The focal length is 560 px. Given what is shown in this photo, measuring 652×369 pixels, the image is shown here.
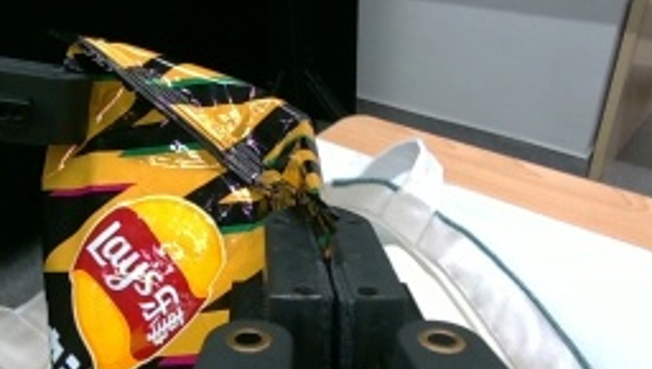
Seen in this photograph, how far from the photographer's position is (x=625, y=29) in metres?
1.308

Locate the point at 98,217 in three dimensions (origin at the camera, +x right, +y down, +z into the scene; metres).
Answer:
(-0.070, 0.010, 0.163)

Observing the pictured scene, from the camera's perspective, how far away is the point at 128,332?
150mm

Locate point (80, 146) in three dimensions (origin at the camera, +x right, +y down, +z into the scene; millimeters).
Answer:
(-78, -12, 170)

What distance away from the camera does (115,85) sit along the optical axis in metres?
0.173

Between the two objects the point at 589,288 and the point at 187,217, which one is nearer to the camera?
the point at 187,217

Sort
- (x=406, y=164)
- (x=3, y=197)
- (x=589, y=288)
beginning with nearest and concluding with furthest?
(x=406, y=164) → (x=589, y=288) → (x=3, y=197)

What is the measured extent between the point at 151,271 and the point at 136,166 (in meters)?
0.034

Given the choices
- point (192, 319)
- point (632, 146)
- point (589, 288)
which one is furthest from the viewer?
point (632, 146)

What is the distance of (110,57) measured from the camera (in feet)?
0.569

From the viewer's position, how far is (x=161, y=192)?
16.4 cm

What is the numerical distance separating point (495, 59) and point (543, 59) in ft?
0.391

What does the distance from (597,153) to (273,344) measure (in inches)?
61.38

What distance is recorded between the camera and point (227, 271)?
0.153 meters

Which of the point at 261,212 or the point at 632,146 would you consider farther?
the point at 632,146

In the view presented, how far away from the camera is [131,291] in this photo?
0.506 ft

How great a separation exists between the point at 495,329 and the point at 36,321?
0.222 metres

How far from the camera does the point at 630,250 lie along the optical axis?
391mm

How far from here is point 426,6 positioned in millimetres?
1548

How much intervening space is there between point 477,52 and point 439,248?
1328 millimetres

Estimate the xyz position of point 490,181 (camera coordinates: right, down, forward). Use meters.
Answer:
(0.140, -0.001, 0.498)

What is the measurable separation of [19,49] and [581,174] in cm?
139.3

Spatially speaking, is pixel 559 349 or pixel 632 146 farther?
pixel 632 146
